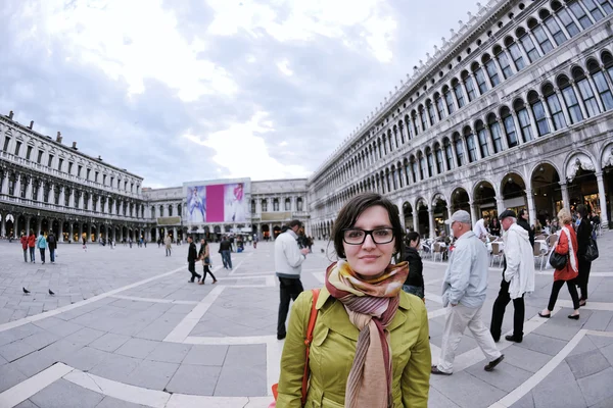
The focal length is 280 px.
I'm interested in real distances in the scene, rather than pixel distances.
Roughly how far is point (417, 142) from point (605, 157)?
13093mm

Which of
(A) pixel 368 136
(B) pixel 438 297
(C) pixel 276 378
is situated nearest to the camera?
(C) pixel 276 378

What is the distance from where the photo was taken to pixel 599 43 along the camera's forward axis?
13664 mm

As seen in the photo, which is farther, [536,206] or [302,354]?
[536,206]

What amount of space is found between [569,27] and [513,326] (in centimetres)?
1951

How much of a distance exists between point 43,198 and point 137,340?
49763 millimetres

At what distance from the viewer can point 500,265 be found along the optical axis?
991 cm

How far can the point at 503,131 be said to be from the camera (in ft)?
60.7

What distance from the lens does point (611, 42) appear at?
520 inches

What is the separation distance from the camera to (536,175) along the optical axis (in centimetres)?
1802

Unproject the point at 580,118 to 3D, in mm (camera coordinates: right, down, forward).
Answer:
(14384, -4473, 14930)

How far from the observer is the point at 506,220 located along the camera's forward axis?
3.99 meters

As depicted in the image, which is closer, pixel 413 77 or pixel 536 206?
pixel 536 206

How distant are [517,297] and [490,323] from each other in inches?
32.5

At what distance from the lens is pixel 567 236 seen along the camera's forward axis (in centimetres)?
437

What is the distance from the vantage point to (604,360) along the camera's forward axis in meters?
2.98

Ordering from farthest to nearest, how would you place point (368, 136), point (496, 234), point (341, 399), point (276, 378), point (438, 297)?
1. point (368, 136)
2. point (496, 234)
3. point (438, 297)
4. point (276, 378)
5. point (341, 399)

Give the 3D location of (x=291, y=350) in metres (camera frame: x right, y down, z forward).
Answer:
(-0.06, 0.64, 1.25)

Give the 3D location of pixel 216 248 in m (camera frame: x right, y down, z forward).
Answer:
(-10.88, 5.35, 34.25)

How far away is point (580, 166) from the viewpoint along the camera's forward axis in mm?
14859

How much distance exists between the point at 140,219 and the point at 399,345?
75.5 m

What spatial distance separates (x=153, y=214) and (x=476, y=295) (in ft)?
271

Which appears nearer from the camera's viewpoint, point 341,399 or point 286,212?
point 341,399
